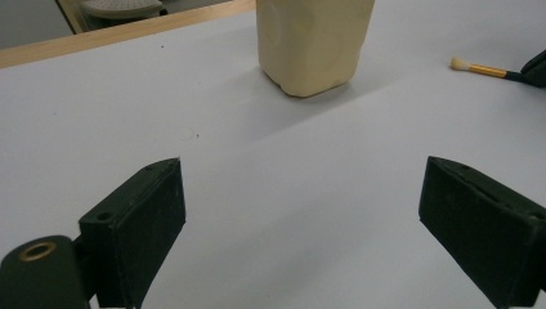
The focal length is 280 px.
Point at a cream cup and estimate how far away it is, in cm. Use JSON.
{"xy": [316, 44], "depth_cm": 22.1}
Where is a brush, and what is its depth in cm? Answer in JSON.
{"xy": [483, 67], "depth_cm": 29.9}
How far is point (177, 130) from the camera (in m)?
0.241
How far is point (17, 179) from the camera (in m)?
0.206
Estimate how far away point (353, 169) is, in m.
0.216
